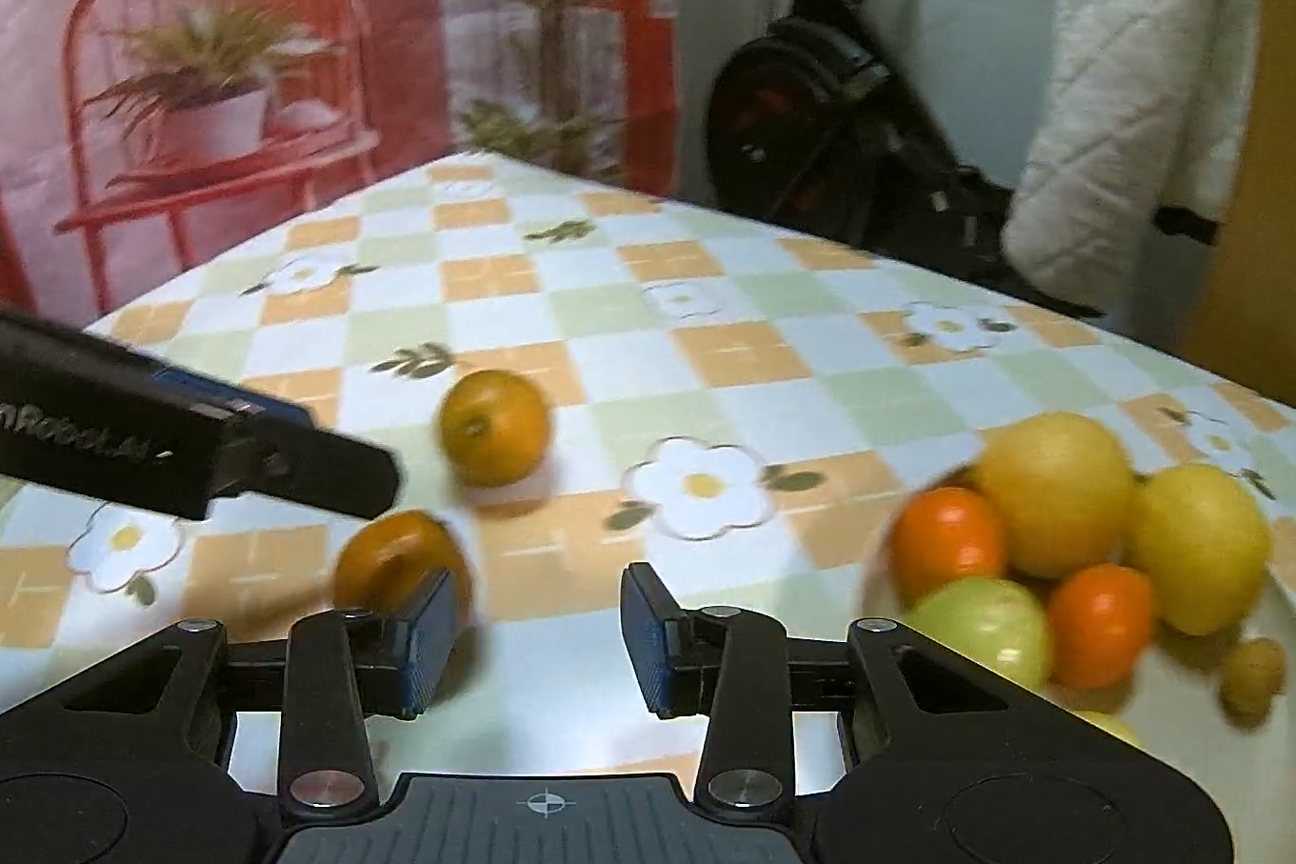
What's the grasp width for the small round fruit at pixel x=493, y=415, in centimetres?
4.0 centimetres
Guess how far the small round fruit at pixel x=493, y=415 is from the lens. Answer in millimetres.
244 millimetres
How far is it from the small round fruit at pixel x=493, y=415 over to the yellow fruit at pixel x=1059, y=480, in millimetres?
189 millimetres
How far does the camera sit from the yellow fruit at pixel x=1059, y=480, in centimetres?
17.6 centimetres
